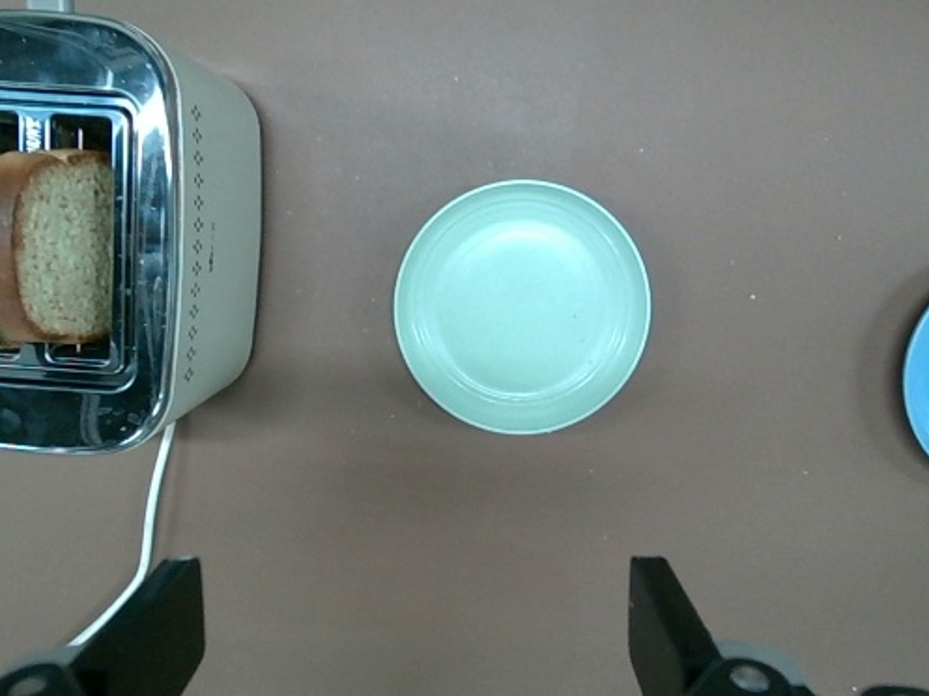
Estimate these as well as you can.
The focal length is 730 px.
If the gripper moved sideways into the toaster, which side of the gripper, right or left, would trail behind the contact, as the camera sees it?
right
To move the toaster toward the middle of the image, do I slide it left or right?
right
